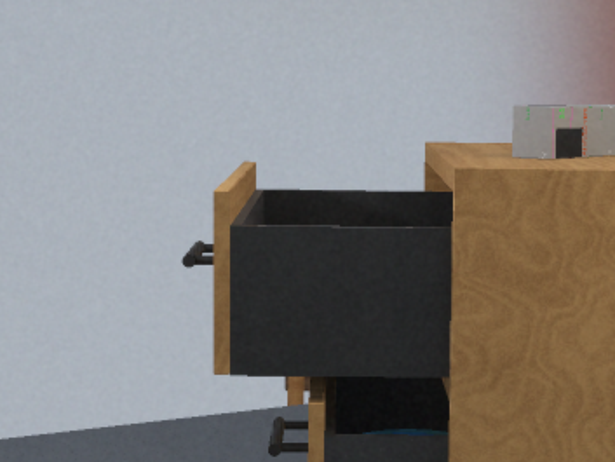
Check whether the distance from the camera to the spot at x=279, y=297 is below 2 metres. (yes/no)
yes
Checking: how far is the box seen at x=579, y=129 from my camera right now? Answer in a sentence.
The estimated depth of the box seen at x=579, y=129 from the camera is 1.44 metres.
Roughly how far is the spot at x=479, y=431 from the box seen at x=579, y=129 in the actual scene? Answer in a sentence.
Taking depth into account, the spot at x=479, y=431 and the box seen at x=579, y=129 are 0.30 metres apart.
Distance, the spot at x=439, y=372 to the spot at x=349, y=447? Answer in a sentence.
The spot at x=439, y=372 and the spot at x=349, y=447 sit about 0.09 metres from each other.
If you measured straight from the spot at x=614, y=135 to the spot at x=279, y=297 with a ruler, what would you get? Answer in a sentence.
A straight line from the spot at x=614, y=135 to the spot at x=279, y=297 would be 0.36 metres long.
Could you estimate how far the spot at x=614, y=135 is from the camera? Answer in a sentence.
From the lens, the spot at x=614, y=135 is about 1.49 metres away.
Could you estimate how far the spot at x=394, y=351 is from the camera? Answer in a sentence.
The spot at x=394, y=351 appears at a camera distance of 1.30 metres.
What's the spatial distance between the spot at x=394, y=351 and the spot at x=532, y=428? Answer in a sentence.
Measured in 3D, the distance from the spot at x=394, y=351 to the spot at x=532, y=428 is 0.12 metres.
